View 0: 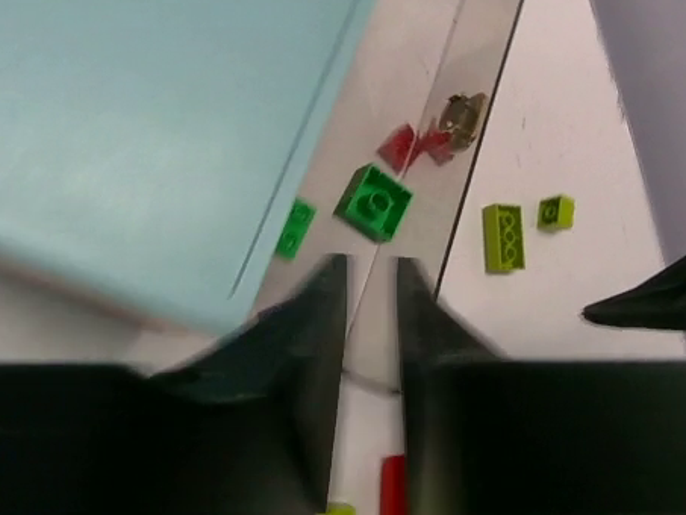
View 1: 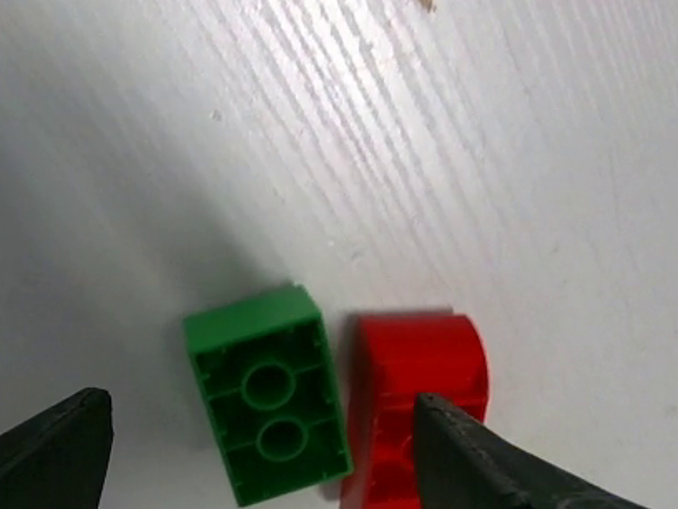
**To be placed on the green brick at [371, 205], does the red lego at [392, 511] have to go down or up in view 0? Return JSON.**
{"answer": "up"}

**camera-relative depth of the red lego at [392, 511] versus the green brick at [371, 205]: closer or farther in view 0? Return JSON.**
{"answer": "farther"}

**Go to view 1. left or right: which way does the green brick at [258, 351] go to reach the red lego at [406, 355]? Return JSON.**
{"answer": "right"}

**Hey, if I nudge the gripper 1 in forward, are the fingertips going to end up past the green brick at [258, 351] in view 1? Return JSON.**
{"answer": true}

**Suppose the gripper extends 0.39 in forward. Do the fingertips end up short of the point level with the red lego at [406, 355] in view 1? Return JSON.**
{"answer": true}

